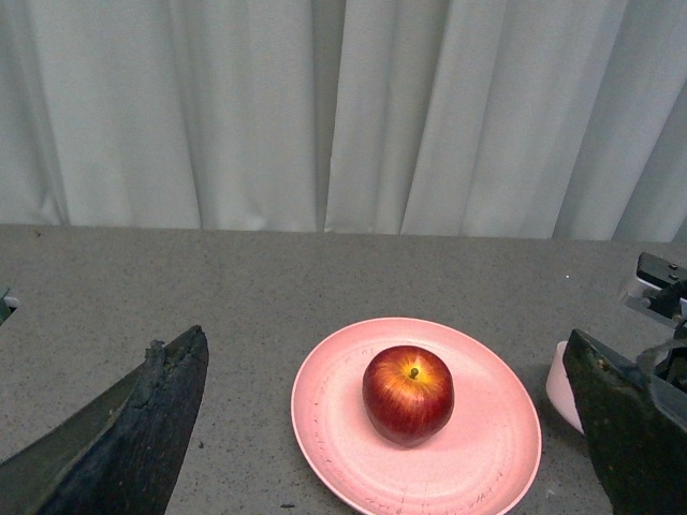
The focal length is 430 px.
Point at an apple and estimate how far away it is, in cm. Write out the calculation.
Location: (408, 393)
Opposite edges: (393, 347), (424, 441)
Size in pixels = sqrt((424 - 393)^2 + (441 - 347)^2) = 99 px
Physical size ≈ 8.2 cm
Depth = focal length * physical size / size in pixels = 430 * 8.2 / 99 = 35.6 cm
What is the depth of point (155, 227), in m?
0.69
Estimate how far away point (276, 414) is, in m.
0.41
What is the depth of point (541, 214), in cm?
71.0
